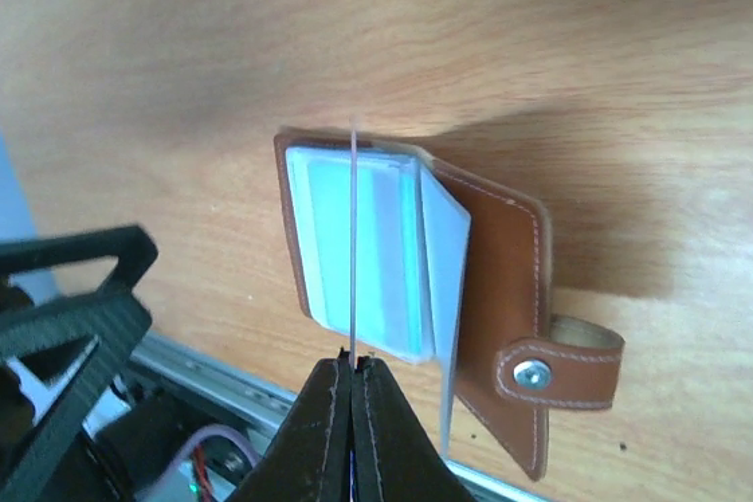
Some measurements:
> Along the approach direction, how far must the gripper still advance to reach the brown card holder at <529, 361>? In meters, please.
0.034
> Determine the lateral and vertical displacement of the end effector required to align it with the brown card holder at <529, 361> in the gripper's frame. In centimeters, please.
right 4.7 / down 2.6
